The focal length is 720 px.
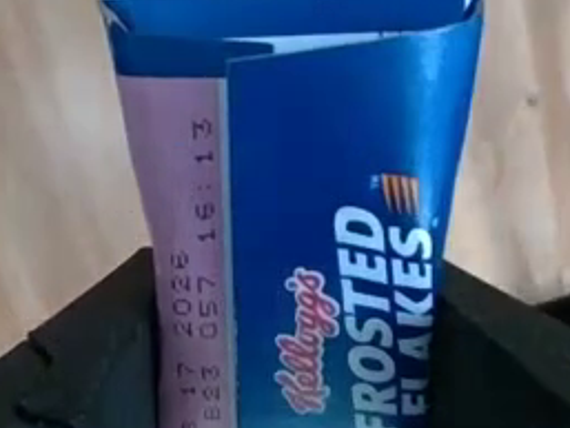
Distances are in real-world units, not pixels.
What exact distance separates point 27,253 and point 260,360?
262mm

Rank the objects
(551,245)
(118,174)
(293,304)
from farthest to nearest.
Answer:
1. (551,245)
2. (118,174)
3. (293,304)

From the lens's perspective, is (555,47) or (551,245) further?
(551,245)

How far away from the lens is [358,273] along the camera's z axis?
8.4 cm

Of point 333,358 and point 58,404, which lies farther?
point 333,358

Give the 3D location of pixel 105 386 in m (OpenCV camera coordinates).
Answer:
(-0.017, 0.016, 0.069)

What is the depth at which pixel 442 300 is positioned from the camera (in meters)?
0.09

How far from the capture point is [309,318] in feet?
0.28

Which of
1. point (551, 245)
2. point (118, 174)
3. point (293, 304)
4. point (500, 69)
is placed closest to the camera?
point (293, 304)

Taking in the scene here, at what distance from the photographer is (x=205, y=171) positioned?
0.08 metres

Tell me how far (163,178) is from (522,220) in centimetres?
32.7

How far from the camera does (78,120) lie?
30.7 cm

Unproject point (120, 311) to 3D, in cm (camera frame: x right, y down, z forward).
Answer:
(-1.9, 1.1, 8.2)

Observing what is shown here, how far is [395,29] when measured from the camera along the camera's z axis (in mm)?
75

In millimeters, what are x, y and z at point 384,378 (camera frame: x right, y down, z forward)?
(12, 19, 90)

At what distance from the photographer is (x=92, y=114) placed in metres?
0.31

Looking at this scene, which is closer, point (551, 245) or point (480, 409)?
point (480, 409)

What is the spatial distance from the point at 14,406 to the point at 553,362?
0.05m

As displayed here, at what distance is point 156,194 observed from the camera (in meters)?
0.08

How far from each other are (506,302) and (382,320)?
0.01 m

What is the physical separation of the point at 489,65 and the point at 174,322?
11.56 inches

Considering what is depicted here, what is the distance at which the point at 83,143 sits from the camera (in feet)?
1.02
